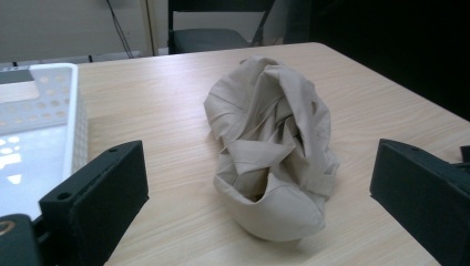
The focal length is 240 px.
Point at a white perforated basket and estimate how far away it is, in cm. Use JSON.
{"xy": [39, 119], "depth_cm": 28.9}
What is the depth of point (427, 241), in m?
0.069
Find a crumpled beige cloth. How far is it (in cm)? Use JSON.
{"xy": [271, 160], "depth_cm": 18.7}
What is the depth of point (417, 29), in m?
0.925
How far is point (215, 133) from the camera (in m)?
0.291
